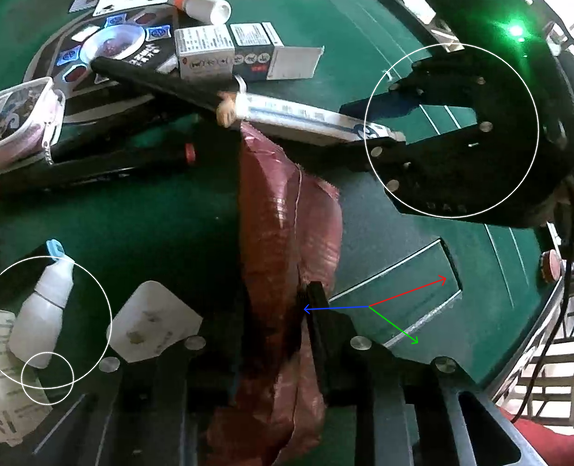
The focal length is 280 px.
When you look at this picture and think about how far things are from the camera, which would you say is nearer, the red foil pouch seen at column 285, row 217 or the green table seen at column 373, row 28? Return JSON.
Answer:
{"result": "red foil pouch"}
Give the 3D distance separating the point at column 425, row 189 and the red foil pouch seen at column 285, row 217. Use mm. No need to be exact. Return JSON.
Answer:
{"result_mm": 63}
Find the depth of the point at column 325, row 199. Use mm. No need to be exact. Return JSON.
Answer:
{"result_mm": 134}
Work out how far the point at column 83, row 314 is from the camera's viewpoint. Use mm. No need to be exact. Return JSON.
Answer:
{"result_mm": 124}
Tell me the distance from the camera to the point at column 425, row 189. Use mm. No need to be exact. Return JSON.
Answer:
{"result_mm": 114}
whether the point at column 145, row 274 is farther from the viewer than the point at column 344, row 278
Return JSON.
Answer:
{"result": false}
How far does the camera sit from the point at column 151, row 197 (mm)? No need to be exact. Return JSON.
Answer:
{"result_mm": 153}
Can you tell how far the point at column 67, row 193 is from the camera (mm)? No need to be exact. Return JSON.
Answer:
{"result_mm": 139}
